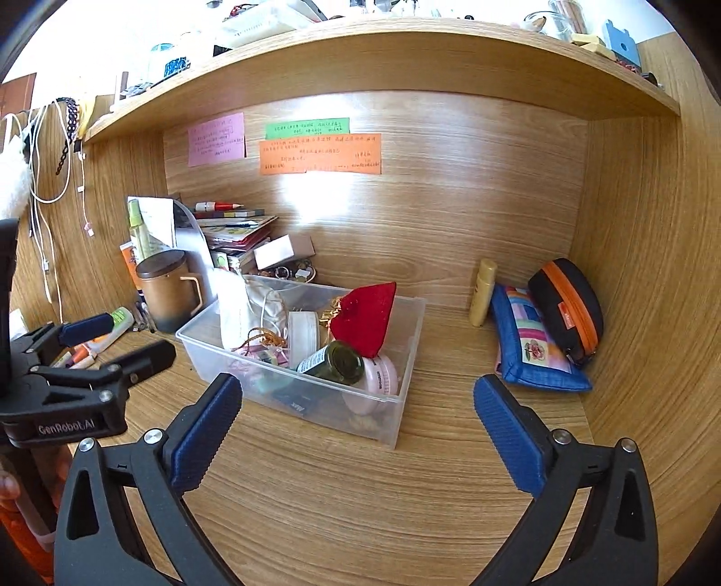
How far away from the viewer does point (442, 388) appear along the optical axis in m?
0.305

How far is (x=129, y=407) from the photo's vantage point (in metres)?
0.247

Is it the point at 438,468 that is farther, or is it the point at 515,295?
the point at 515,295

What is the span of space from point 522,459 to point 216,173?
22.61 inches

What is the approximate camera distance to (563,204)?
318 millimetres

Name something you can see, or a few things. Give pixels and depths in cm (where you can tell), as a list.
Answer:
- dark green bottle (336, 361): 23.2 cm
- yellow tube (482, 293): 37.7 cm
- clear plastic box (406, 383)
- lidded brown mug (167, 293): 35.3 cm
- red velvet pouch (367, 316): 27.7 cm
- pink jar (381, 379): 24.2 cm

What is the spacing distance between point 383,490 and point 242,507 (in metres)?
0.125

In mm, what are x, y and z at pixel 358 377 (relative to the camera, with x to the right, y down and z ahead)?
(2, 68, 237)

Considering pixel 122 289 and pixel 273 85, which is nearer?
pixel 273 85

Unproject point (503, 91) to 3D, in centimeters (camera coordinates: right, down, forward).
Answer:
(18.4, -25.9, 23.8)

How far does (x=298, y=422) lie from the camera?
0.266m

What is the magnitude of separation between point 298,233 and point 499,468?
0.450m

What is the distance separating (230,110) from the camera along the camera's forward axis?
14.72 inches

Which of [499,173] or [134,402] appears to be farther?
[499,173]

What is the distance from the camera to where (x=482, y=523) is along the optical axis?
16.1cm

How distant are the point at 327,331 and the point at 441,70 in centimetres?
30.6

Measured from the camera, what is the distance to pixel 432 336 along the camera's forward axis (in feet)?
1.286

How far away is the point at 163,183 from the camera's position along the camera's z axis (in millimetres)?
467
